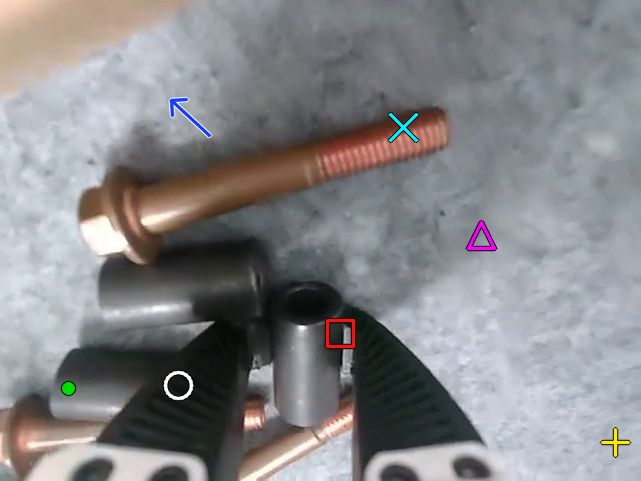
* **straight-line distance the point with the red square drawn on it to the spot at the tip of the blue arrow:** 6.3 cm.
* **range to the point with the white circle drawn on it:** 9.1 cm.
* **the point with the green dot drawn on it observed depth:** 11.0 cm.
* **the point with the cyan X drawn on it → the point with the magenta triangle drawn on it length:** 3.8 cm.
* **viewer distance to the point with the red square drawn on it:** 10.6 cm.
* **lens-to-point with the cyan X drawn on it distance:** 8.9 cm.
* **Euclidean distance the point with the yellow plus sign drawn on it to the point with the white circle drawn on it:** 15.1 cm.
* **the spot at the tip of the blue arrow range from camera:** 9.2 cm.
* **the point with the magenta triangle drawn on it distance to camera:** 11.1 cm.
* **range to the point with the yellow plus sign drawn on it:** 15.6 cm.
